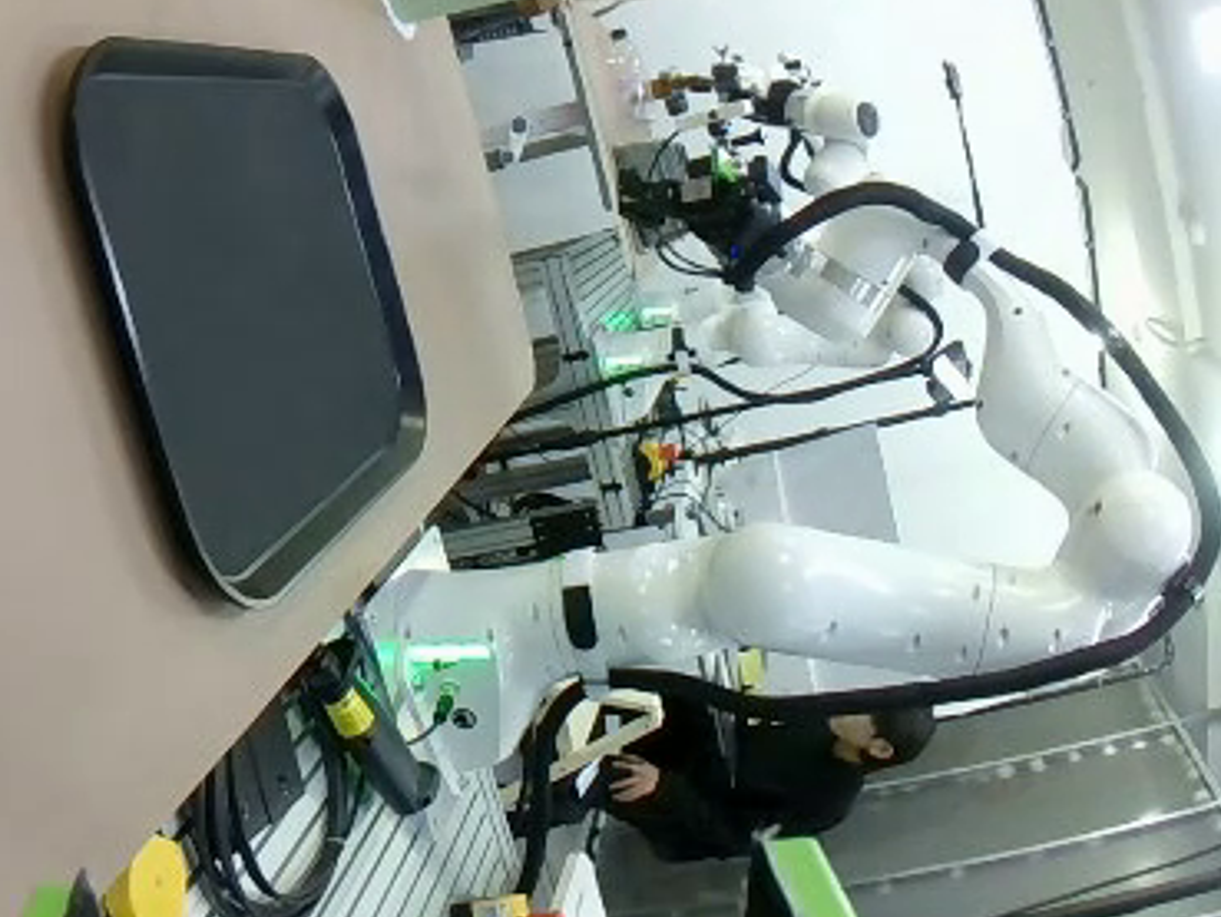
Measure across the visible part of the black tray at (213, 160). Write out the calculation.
Physical span ~ 26.7 cm
Edges: (181, 44), (322, 548)
Span in the image = sqrt((322 - 181)**2 + (548 - 44)**2) = 523 px
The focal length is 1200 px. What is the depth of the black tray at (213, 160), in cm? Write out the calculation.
Depth = focal length * physical span / span in the image = 1200 * 26.7 / 523 = 61.3 cm
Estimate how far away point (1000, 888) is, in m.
3.422
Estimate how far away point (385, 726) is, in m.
0.913
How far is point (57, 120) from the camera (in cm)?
46.0
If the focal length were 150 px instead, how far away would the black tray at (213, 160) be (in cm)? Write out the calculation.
Depth = focal length * physical span / span in the image = 150 * 26.7 / 523 = 7.7 cm
